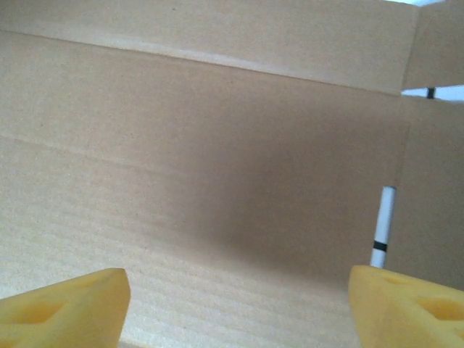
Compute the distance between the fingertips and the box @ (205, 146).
3 inches in a straight line.
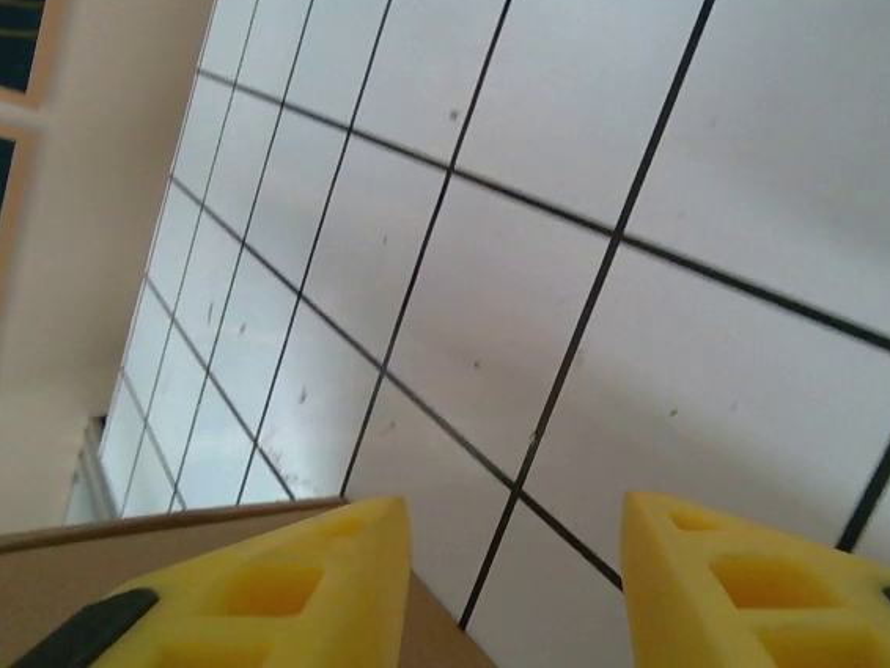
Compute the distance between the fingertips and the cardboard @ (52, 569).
8 inches in a straight line.
